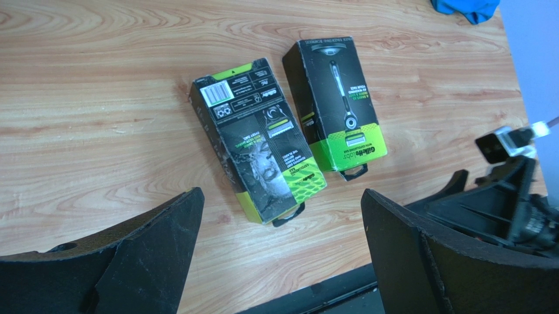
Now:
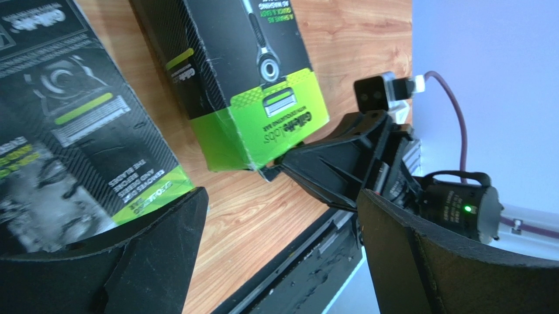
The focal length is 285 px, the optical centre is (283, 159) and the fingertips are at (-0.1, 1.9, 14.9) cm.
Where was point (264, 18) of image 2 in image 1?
[351, 98]
